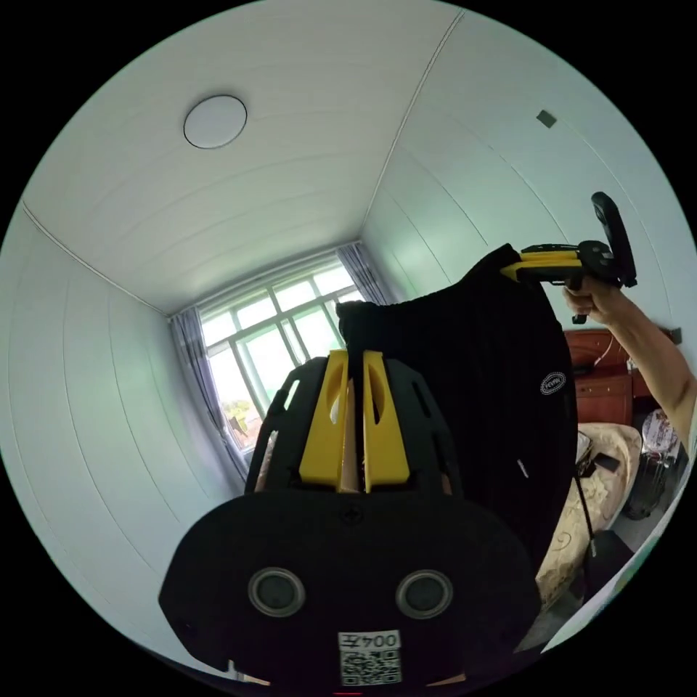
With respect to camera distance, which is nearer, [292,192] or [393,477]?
[393,477]

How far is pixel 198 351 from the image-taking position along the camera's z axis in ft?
8.325

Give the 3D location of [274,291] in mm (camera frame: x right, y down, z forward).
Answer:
(-1253, -995, 3050)

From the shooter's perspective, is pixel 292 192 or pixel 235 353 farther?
pixel 235 353

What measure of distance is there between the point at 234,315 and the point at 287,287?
0.974 meters

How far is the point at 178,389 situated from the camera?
2.276 metres

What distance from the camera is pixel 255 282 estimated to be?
294.4cm

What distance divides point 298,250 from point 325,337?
1480 mm

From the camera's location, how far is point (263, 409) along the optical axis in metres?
2.650

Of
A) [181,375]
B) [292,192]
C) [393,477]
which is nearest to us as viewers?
[393,477]

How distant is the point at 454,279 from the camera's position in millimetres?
1908

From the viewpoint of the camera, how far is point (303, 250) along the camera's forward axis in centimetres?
302.0

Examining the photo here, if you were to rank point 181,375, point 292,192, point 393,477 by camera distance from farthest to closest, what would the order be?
point 181,375 → point 292,192 → point 393,477

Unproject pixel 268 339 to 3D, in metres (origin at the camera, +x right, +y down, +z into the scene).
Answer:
(-1.270, -0.216, 2.962)

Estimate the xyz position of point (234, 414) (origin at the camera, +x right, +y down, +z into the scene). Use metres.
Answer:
(-1.738, 0.896, 2.660)

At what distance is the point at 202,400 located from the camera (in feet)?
8.155

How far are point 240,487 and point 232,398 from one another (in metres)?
1.353

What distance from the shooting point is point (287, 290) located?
314.6cm

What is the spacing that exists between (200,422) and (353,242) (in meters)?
3.849

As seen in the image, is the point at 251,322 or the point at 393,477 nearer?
the point at 393,477

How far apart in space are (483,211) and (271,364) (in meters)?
3.146

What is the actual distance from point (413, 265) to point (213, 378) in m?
3.217

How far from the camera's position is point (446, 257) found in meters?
1.895
